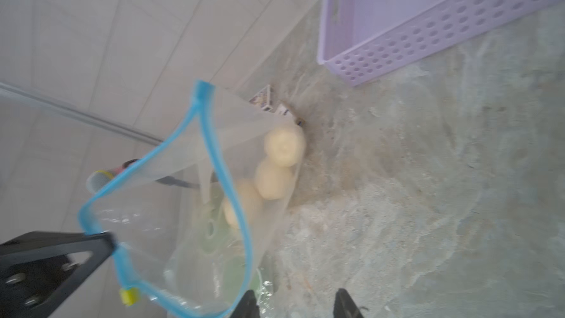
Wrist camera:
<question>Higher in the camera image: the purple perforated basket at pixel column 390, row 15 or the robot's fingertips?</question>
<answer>The purple perforated basket at pixel column 390, row 15.</answer>
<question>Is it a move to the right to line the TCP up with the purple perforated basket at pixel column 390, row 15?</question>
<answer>Yes.</answer>
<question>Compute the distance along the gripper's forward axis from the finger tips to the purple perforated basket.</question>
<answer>368 millimeters.</answer>
